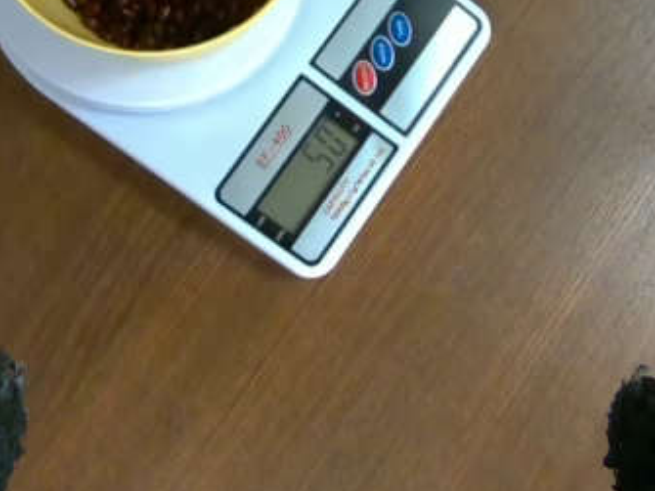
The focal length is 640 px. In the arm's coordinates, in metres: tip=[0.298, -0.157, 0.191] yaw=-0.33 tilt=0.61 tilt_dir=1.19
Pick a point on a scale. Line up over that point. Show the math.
Scale: pixel (276, 128)
Where the gripper would land: (307, 318)
Offset right in the image ≈ -0.015 m
Offset up in the image ≈ 0.085 m
Image right, in the arm's axes = (cos(yaw), sin(yaw)) = (cos(-0.33), sin(-0.33)) = (0.946, -0.324)
Image up, in the arm's axes = (-sin(yaw), cos(yaw)) = (0.324, 0.946)
Move = offset right × image right + offset up × image up = -0.015 × (0.946, -0.324) + 0.085 × (0.324, 0.946) = (0.013, 0.085) m
New position = tip + move = (0.298, -0.157) + (0.013, 0.085) = (0.311, -0.072) m
Length of the move = √(0.013² + 0.085²) = 0.086 m
Lined up before the move (within 0.02 m)? 0.086 ≥ 0.02, so no
